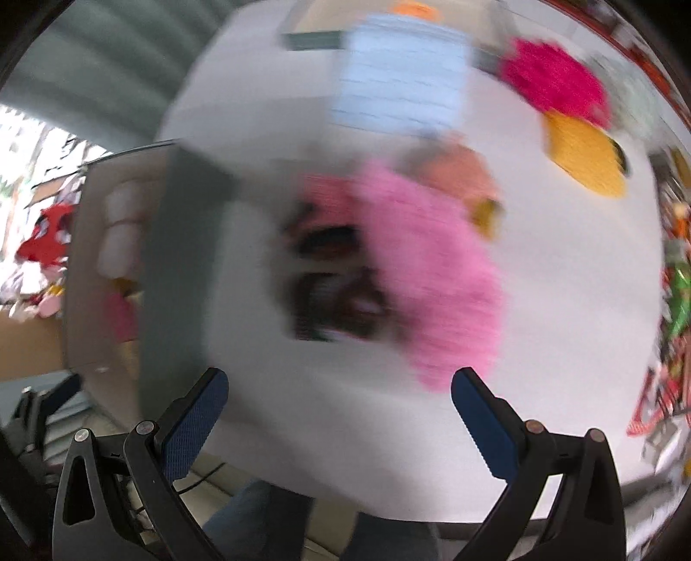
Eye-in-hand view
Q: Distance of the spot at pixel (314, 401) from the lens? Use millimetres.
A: 235
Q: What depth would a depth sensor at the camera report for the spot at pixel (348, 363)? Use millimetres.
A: 229
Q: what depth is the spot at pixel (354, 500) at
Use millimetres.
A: 229
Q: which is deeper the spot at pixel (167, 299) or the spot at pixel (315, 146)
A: spot at pixel (315, 146)
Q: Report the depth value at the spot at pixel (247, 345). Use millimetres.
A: 246
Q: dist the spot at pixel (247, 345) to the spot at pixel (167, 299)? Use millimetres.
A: 92
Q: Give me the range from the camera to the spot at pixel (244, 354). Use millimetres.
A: 246
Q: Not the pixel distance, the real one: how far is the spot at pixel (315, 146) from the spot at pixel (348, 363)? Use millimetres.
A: 208
